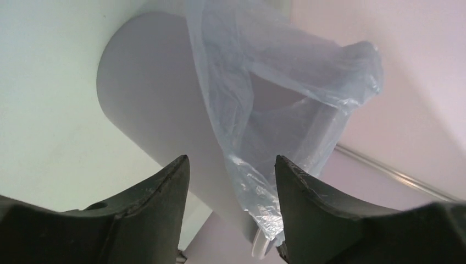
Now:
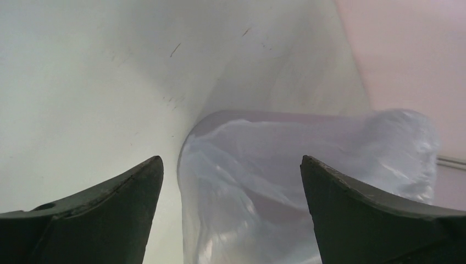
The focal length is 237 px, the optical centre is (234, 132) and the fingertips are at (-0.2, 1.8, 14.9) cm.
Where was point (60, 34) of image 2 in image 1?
out of view
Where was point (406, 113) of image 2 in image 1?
[374, 47]
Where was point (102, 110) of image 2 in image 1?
out of view
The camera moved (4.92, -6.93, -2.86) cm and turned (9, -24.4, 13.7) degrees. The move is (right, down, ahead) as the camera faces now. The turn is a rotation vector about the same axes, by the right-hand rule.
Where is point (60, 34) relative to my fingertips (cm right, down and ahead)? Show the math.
Match in image 1: out of view, so can't triangulate
Estimated depth: about 24.9 cm
Right of the camera: about -18.5 cm
Down from the camera: about -10.4 cm
Offset = (right, down, depth) - fingertips = (-18.5, -10.4, 24.9) - (-0.2, 1.8, 14.9) = (-18.3, -12.2, 10.0) cm
Is that point where the fingertips would close? no
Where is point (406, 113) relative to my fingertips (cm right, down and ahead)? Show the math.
Match in image 1: (374, 47)
Lens distortion: small
With the camera's turn undone = (374, 47) rotated by (-9, 24.4, -13.7) degrees = (515, 5)
Shift in x = 515 - 406 = 109 px
Pixels from centre = 515 - 234 = 281 px
Depth = (focal length * move right - pixels from centre * move ahead) / shift = (237 * 4.92 - 281 * (-2.86)) / 109 = (1166.04 - (-803.66)) / 109 = 1969.7 / 109 = 18.1 cm
Right of the camera: about 13.3 cm
Down from the camera: about -1.5 cm
Offset = (right, down, depth) - fingertips = (13.3, -1.5, 18.1) - (-0.2, 1.8, 14.9) = (13.5, -3.3, 3.2) cm
Is that point where the fingertips would close? no
